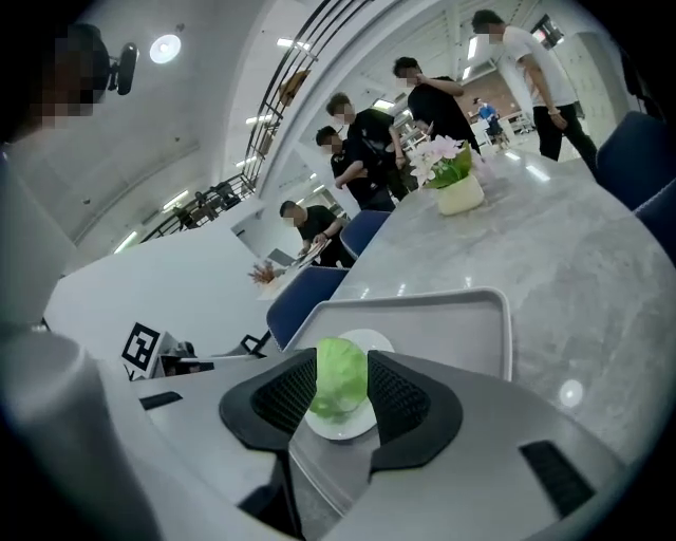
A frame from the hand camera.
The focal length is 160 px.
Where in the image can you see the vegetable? (x=340, y=375)
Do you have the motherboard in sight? no
